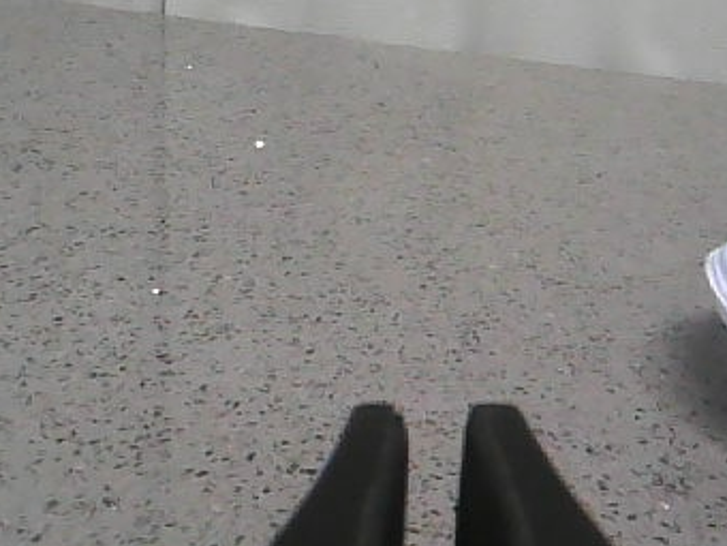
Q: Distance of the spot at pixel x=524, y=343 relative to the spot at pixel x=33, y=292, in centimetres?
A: 14.9 centimetres or so.
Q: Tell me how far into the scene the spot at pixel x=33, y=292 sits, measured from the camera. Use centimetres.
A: Close to 32.7 centimetres.
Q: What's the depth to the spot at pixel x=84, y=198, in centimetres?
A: Its depth is about 38.9 centimetres.
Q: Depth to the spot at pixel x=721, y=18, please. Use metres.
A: Roughly 0.602 metres.
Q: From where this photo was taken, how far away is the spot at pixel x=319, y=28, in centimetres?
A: Its depth is about 61.4 centimetres.
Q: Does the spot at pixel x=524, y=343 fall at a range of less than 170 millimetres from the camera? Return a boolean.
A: False
